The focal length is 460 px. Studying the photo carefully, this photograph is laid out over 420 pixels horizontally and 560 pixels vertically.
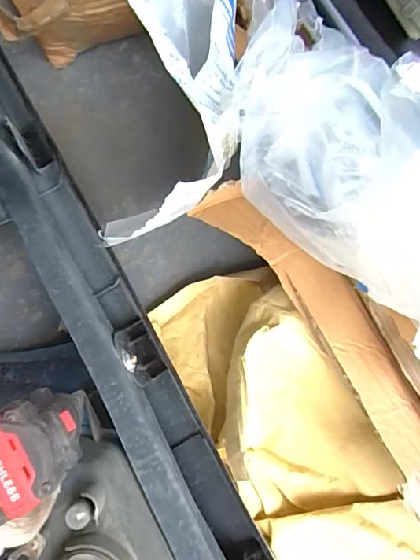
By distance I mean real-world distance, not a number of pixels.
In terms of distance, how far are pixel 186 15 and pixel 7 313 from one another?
0.394m

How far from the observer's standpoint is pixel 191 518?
1.319ft

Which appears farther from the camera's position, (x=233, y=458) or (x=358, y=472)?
(x=358, y=472)

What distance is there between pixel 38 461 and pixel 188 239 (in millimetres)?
330

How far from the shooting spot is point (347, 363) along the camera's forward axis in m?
0.433

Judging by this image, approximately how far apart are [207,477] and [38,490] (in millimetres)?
232

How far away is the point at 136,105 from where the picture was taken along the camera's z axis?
1.971 ft

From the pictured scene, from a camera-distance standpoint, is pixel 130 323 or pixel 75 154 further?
pixel 75 154

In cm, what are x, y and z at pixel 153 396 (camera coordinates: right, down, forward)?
(-6.0, 11.9, 48.8)

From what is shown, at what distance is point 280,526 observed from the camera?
0.455 m

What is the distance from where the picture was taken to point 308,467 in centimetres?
48.0

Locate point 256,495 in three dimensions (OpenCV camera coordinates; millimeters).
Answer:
(44, 206, 466)

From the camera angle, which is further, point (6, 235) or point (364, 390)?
point (6, 235)

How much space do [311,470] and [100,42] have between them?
23.15 inches

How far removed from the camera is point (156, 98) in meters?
0.606

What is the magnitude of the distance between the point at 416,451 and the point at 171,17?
1.644ft

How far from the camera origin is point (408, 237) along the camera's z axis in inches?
12.74

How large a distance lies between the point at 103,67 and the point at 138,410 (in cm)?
47.0

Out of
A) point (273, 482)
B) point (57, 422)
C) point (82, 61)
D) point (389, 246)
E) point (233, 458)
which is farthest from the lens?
point (82, 61)

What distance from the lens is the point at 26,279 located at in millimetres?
527

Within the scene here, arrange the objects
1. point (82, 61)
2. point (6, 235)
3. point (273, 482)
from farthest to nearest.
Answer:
1. point (82, 61)
2. point (6, 235)
3. point (273, 482)

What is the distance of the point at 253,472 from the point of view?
1.539ft

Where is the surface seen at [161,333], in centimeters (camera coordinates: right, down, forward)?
(-5.4, 5.6, 50.5)
